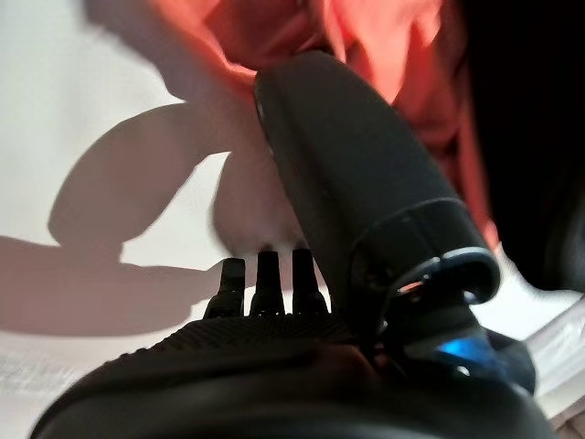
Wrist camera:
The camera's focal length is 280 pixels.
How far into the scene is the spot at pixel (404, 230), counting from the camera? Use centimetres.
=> Estimated at 5.8 centimetres.
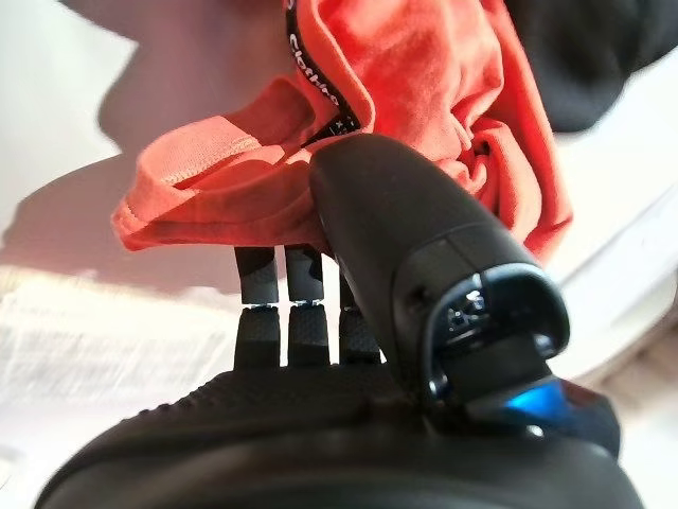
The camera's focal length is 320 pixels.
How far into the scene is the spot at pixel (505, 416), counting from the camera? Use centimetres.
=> Estimated at 4.9 centimetres.
